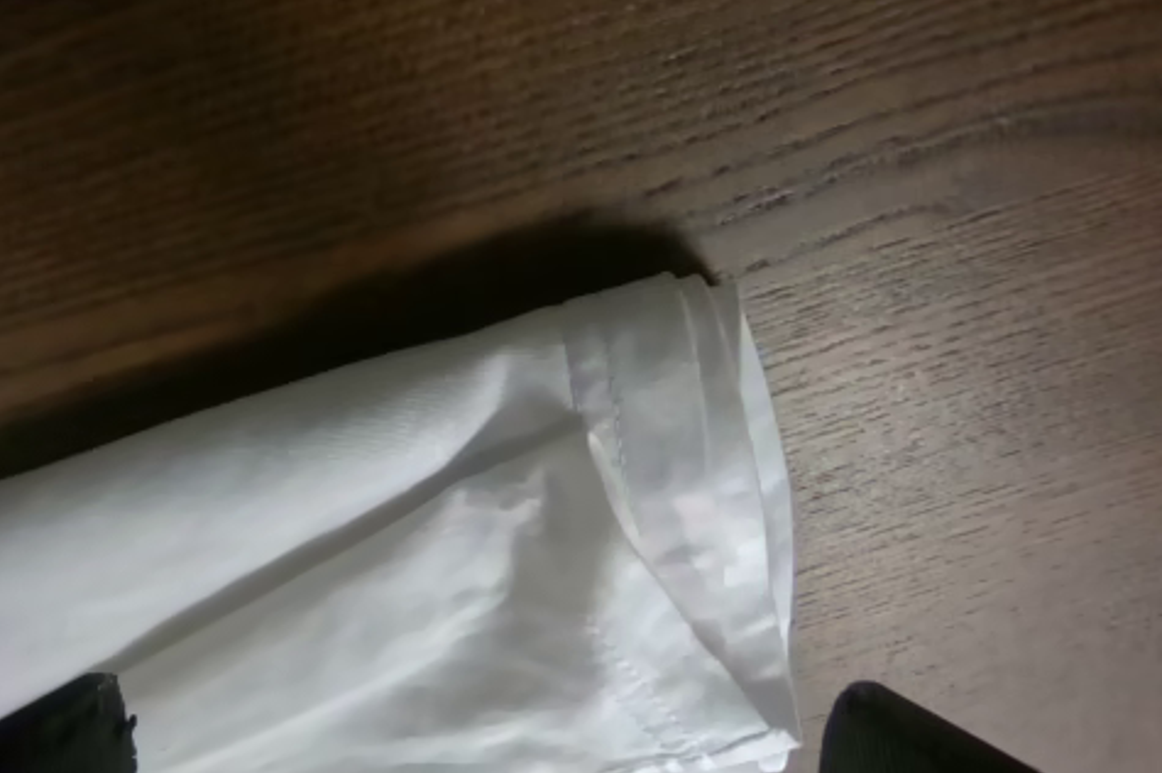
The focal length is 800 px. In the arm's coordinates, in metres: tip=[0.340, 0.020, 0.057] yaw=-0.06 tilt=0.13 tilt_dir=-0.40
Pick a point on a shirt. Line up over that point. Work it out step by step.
Shirt: at (434, 629)
Spot straight below the gripper: (445, 509)
Gap right in the image ≈ -0.002 m
Gap up in the image ≈ -0.025 m
Image right, in the arm's axes = (cos(yaw), sin(yaw)) = (cos(-0.06), sin(-0.06)) = (0.998, -0.060)
Image up, in the arm's axes = (-sin(yaw), cos(yaw)) = (0.060, 0.998)
Move = gap right * image right + gap up * image up = -0.002 * (0.998, -0.060) + (-0.025) * (0.060, 0.998) = (-0.003, -0.025) m
Target = tip + move = (0.340, 0.020) + (-0.003, -0.025) = (0.337, -0.005) m
Length of the move = sqrt((-0.003)^2 + (-0.025)^2) = 0.025 m
Lined up before moving (within 0.02 m)? 0.025 >= 0.02, so no
